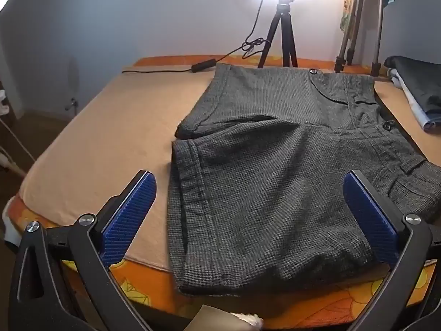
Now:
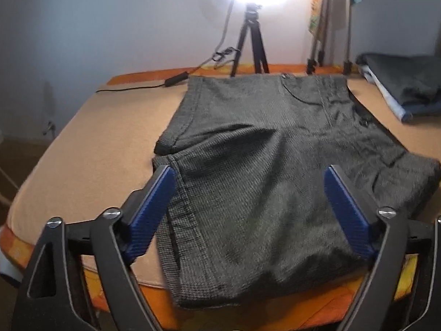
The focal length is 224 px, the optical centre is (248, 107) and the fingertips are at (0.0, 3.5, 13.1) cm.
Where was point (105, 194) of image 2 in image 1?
[121, 175]
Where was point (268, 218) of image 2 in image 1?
[281, 212]
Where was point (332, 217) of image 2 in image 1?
[346, 219]
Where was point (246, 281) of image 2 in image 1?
[250, 274]
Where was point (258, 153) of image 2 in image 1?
[278, 146]
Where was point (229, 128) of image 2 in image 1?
[252, 118]
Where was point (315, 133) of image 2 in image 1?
[338, 131]
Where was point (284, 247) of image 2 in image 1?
[293, 244]
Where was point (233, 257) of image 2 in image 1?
[241, 248]
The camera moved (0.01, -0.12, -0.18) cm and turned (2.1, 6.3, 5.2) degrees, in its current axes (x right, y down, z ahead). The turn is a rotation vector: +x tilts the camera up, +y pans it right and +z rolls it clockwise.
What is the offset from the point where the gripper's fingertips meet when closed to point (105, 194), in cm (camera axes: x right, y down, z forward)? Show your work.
Same point in image 1: (121, 175)
Lens distortion: too large to triangulate
Depth by eye ≈ 26.3 cm
Right of the camera ≈ -21.1 cm
Down from the camera ≈ 12.8 cm
From the fingertips = (right, down, depth) − fingertips = (-21.1, 12.8, 26.3) − (0.0, 3.5, 13.1) = (-21.1, 9.3, 13.2) cm
Would closing now pinch that exact spot? no
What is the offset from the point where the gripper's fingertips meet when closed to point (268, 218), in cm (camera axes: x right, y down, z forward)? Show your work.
Same point in image 1: (281, 212)
Lens distortion: too large to triangulate
Depth by eye ≈ 22.0 cm
Right of the camera ≈ 2.2 cm
Down from the camera ≈ 11.9 cm
From the fingertips = (right, down, depth) − fingertips = (2.2, 11.9, 22.0) − (0.0, 3.5, 13.1) = (2.2, 8.4, 8.9) cm
Would closing now pinch that exact spot? no
